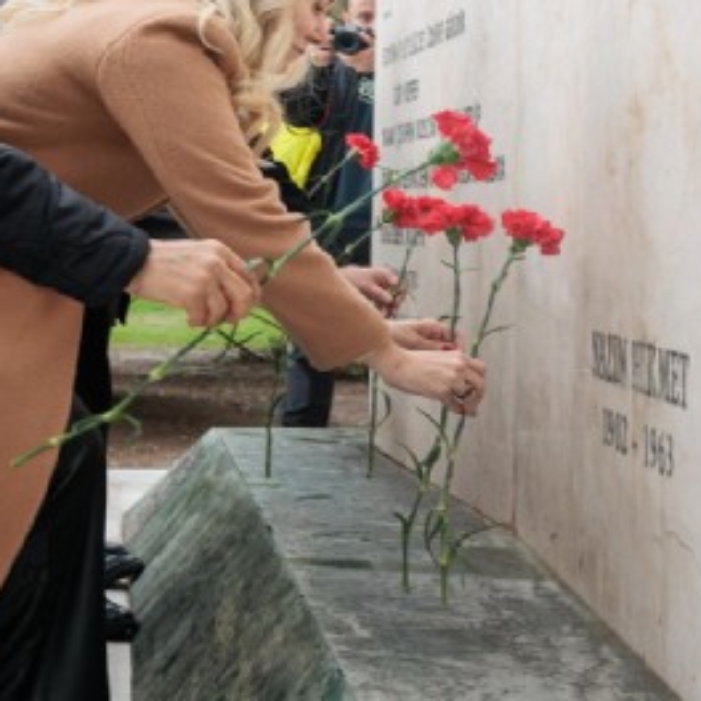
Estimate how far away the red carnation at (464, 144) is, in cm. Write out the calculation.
Edges: (448, 109), (448, 190)
Real size: about 11.8 cm
Size in pixels = 190 - 109 = 81 px
Focal length: about 1820 px
Distance from the camera = focal length * real size / size in pixels = 1820 * 11.8 / 81 = 265.1 cm
